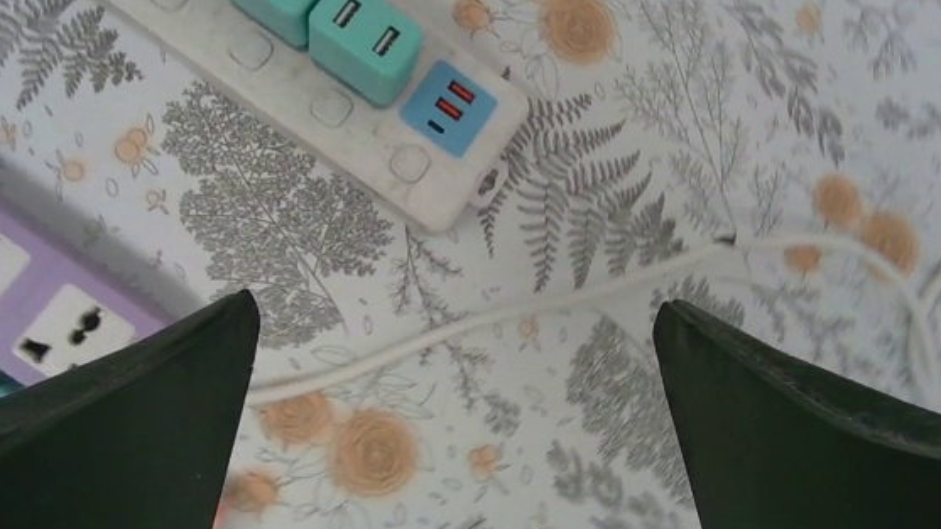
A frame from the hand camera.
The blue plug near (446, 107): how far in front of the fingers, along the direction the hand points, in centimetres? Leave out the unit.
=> 15.3
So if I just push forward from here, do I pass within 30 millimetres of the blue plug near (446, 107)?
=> no
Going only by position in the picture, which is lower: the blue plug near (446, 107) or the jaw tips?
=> the jaw tips
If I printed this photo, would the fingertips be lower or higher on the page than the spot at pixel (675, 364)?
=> higher
